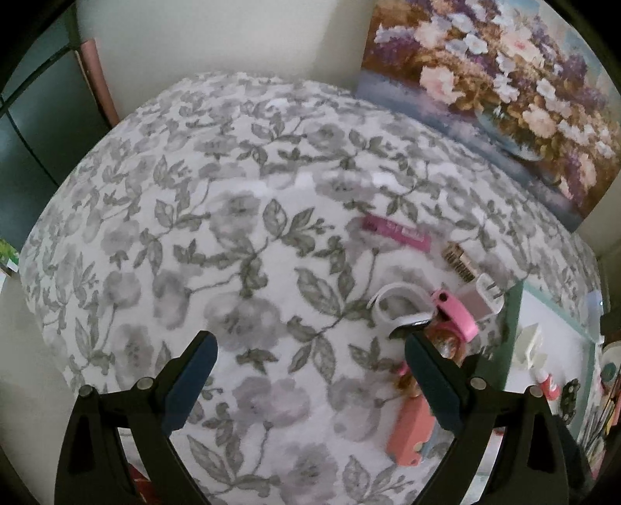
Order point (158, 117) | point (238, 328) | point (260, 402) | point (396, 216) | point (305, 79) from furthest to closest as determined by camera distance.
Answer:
point (305, 79) > point (158, 117) > point (396, 216) > point (238, 328) > point (260, 402)

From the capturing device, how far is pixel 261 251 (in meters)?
0.239

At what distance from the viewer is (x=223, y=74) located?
44.2cm

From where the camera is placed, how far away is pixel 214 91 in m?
0.393

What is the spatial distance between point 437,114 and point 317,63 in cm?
29.5

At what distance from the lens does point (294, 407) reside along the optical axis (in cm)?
18.0

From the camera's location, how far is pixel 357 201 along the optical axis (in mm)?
270

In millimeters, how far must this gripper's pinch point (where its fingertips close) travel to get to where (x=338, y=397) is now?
100

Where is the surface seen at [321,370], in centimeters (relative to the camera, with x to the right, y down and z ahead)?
(1.0, 9.0, 19.5)

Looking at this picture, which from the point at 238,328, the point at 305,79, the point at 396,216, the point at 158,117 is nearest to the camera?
the point at 238,328

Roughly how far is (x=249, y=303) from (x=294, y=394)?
9.3 cm

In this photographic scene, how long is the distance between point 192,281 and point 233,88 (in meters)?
0.445

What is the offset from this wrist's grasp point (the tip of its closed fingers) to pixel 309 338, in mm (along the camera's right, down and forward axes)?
(0, 29, 76)

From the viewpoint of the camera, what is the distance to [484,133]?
0.302 m

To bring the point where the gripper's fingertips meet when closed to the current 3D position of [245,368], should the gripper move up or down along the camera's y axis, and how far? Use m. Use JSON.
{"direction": "down", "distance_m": 0.055}

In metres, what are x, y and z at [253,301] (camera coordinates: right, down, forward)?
(-0.053, 0.032, 0.218)

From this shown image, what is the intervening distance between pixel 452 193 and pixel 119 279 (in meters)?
0.453

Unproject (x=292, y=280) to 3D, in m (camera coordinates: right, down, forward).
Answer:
(-0.016, 0.013, 0.228)

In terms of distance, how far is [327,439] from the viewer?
0.169m

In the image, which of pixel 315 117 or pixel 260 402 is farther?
pixel 315 117

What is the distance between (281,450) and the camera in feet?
0.534

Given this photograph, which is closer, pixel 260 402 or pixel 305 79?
pixel 260 402

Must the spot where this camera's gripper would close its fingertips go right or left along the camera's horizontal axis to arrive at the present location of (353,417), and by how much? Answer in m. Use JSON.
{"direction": "right", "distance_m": 0.039}

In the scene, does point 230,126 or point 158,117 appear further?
point 158,117

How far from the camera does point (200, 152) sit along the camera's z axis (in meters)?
0.300

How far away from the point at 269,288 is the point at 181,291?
9.3 cm

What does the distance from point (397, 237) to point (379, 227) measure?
2.2 centimetres
